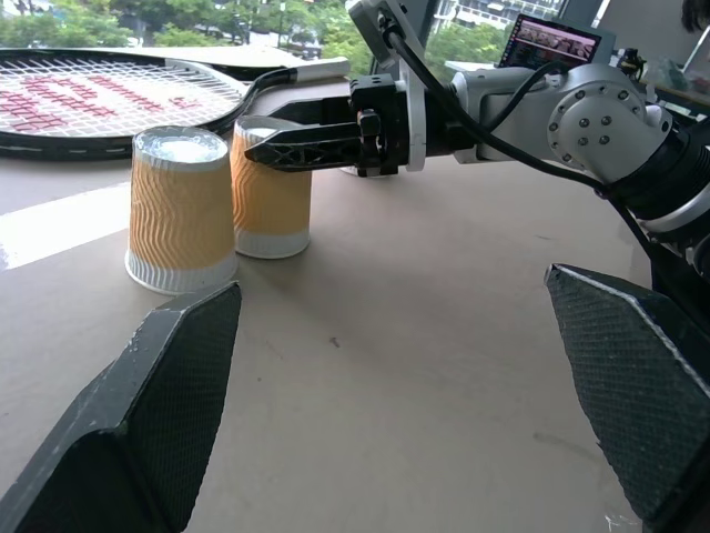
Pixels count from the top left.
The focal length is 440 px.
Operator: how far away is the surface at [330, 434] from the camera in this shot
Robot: 22 cm
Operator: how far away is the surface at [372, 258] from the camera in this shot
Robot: 35 cm
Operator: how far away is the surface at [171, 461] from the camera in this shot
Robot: 7 cm
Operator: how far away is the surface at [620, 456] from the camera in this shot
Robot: 7 cm
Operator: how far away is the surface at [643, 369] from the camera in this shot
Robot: 7 cm
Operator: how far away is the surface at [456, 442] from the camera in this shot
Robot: 23 cm
